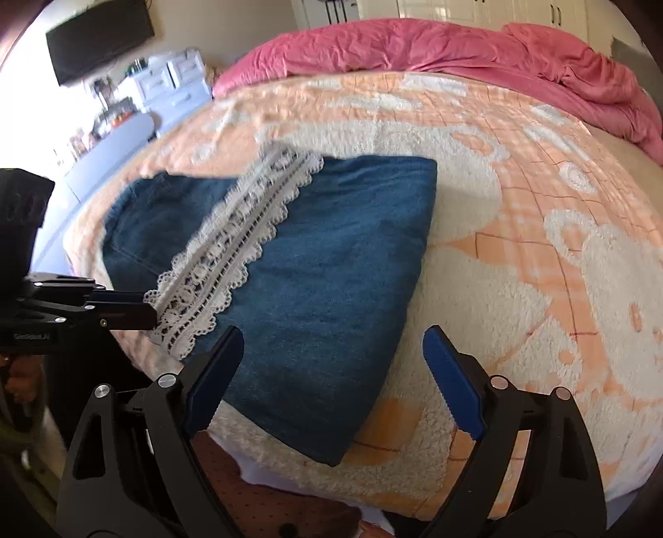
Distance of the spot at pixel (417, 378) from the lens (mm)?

121 mm

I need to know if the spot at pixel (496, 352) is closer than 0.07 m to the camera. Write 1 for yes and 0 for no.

0

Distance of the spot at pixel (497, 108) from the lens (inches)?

13.2 in

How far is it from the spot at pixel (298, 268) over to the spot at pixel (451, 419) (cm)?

12.6 cm

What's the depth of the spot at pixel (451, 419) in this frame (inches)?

4.1 in

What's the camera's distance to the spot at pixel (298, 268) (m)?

0.159 m

